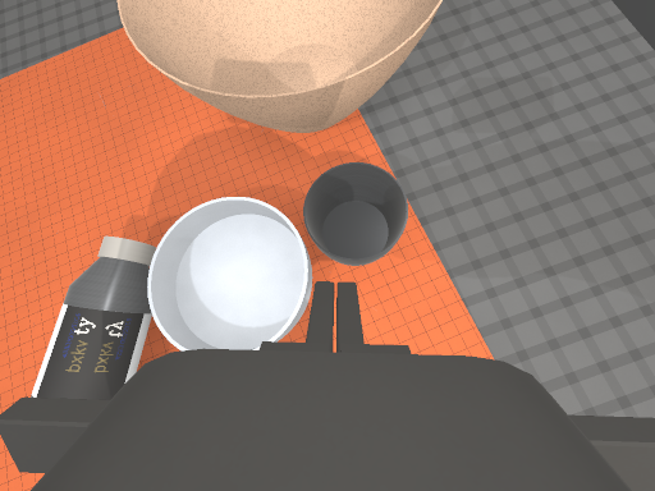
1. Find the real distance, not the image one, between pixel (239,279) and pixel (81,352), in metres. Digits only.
0.09
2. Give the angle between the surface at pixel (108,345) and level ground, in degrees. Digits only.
51
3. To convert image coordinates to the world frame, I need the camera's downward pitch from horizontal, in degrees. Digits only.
75
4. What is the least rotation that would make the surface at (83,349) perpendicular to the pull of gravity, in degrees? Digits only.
25
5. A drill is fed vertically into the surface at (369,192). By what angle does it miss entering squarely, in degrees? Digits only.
79
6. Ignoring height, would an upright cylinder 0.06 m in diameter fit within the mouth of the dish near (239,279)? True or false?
True.
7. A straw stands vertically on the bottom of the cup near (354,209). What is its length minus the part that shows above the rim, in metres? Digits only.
0.04
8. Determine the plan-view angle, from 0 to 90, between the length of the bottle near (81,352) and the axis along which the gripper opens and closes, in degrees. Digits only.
83
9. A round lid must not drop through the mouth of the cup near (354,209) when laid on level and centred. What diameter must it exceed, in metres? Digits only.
0.06
